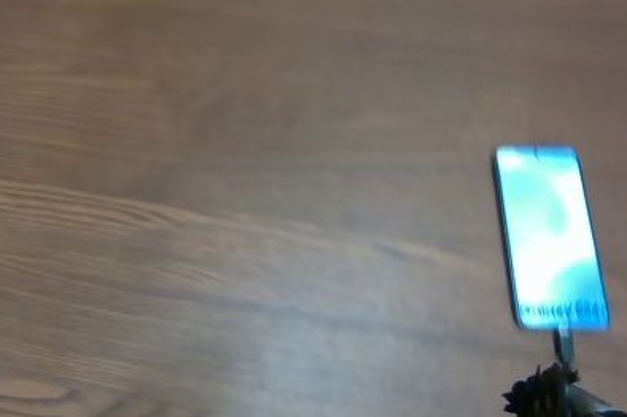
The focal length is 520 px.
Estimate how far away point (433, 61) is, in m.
0.50
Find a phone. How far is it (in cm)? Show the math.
Location: (560, 296)
Endpoints: (538, 146), (563, 324)
Apparent size = √((563 - 538)² + (324 - 146)²) = 180 px
Real size ≈ 15.9 cm
Depth = focal length · real size / apparent size = 520 · 15.9 / 180 = 45.9 cm
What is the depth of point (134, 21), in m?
0.52
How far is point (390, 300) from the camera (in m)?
0.43
